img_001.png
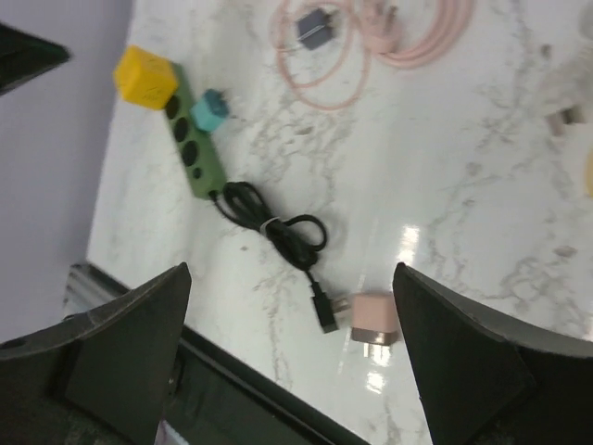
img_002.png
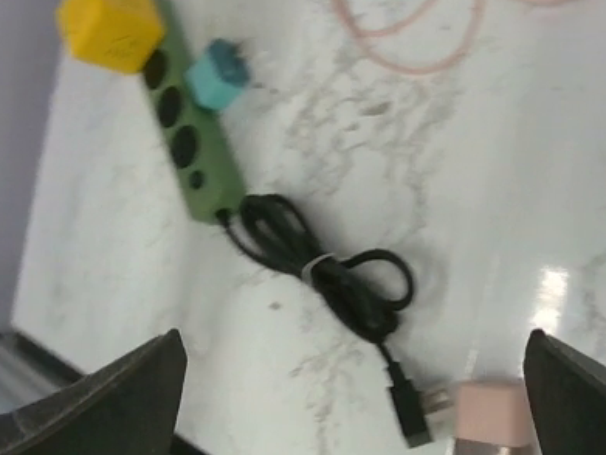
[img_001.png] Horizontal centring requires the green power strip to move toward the right.
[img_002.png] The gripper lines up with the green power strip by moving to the left.
